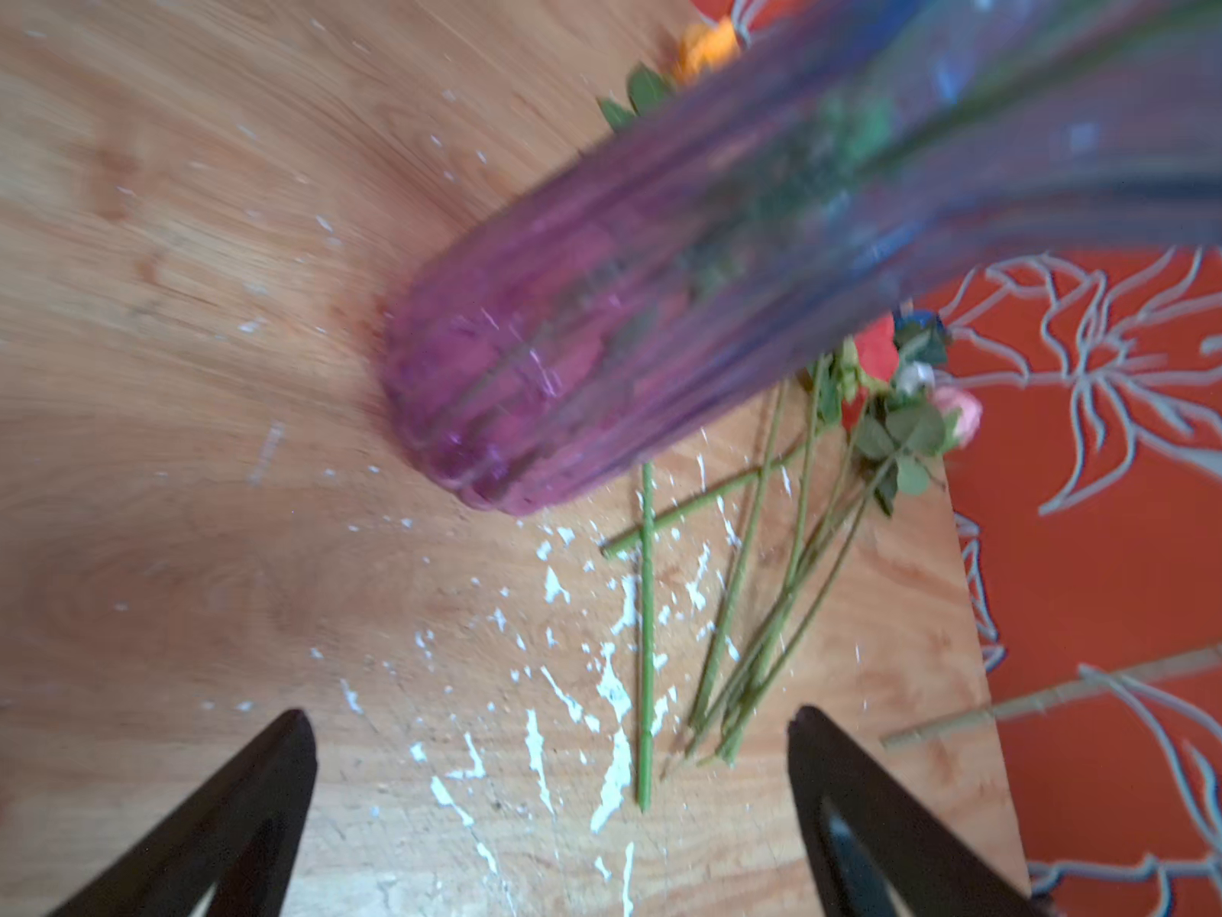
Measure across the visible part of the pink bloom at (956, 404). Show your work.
Physical size ~ 5.2 cm
Opposite edges: (947, 386), (973, 437)
Size in pixels = sqrt((973 - 947)**2 + (437 - 386)**2) = 57 px
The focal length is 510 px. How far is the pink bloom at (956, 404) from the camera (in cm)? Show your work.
Depth = focal length * physical size / size in pixels = 510 * 5.2 / 57 = 46.5 cm
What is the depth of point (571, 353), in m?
0.147
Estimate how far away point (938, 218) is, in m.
0.091
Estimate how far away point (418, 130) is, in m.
0.251
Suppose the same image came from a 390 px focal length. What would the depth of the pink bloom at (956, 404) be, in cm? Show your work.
Depth = focal length * physical size / size in pixels = 390 * 5.2 / 57 = 35.6 cm
